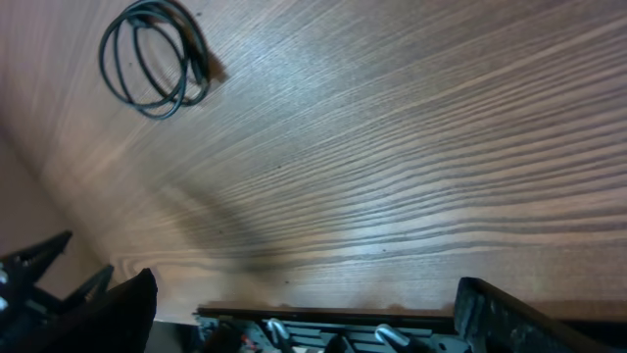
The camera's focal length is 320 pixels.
Estimate the true distance between the spot at [72, 248] and the spot at [224, 298].
The actual distance between the spot at [72, 248] and the spot at [224, 298] is close to 22.8 in.

Estimate the true distance between the spot at [244, 160] and the spot at [477, 46].
The actual distance between the spot at [244, 160] and the spot at [477, 46] is close to 10.7 in.

Estimate the true distance between the spot at [257, 246] and the spot at [403, 189].
The actual distance between the spot at [257, 246] and the spot at [403, 189] is close to 10.0 in.

When you look at this picture and think about how far things are from the camera, which would you say is nearer, the spot at [477, 46] or the spot at [403, 189]?
From the camera's viewpoint, the closer of the spot at [477, 46] and the spot at [403, 189] is the spot at [477, 46].

Need depth of the spot at [224, 298] from the camera.
The spot at [224, 298] appears at a camera distance of 24.1 in.

Distance from camera to the spot at [51, 185]: does it exceed 20 in?
Yes

